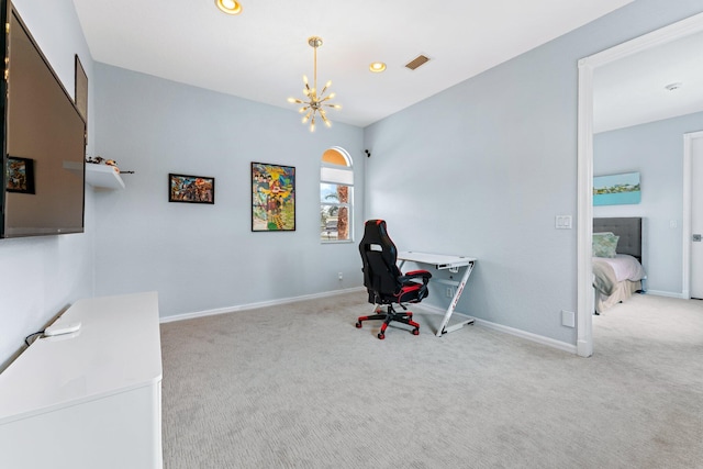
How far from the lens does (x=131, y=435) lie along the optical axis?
36.5 inches

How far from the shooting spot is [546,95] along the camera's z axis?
112 inches

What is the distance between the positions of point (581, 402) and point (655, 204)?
15.9ft

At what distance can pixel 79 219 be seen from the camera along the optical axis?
1.81m

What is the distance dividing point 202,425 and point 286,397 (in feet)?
1.67

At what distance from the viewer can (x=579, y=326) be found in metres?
2.61

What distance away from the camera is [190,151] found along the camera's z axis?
145 inches

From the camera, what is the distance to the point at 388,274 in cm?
306

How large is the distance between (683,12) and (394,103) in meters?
2.80

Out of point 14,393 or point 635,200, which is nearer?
point 14,393

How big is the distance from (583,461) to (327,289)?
3759mm

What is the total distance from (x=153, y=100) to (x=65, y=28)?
1.45m

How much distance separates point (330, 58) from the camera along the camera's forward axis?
3.12 meters

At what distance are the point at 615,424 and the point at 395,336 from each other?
1.74m

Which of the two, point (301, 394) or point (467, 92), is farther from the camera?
point (467, 92)

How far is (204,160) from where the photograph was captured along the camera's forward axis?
379 centimetres

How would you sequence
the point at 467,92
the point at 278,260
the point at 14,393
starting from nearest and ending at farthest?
the point at 14,393 → the point at 467,92 → the point at 278,260

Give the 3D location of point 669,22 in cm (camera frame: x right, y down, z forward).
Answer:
(230, -154, 215)

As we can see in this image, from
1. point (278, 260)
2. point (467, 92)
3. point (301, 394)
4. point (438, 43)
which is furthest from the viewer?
point (278, 260)

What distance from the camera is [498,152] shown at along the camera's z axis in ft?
10.7

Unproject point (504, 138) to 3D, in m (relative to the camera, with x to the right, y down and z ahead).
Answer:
(1.65, -1.03, 3.21)

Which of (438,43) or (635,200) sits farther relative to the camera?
(635,200)

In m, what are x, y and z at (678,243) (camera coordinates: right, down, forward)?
(5.11, 0.14, 4.65)
